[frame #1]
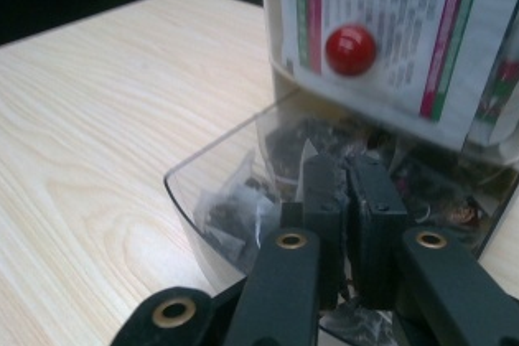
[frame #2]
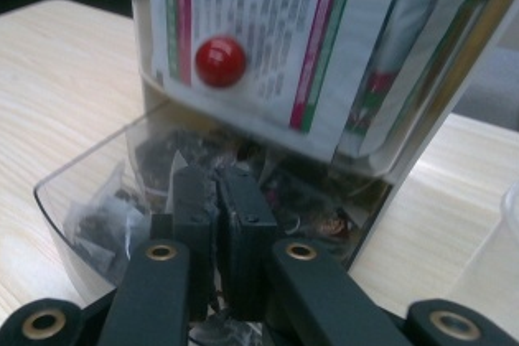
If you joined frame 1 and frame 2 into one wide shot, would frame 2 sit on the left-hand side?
no

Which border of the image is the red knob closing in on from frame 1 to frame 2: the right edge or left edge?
left edge

